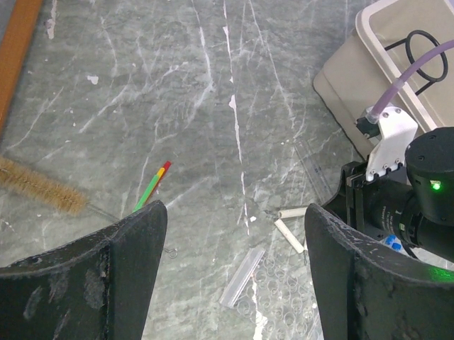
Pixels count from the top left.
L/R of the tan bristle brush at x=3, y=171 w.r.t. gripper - left
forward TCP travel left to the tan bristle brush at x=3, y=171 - 98mm
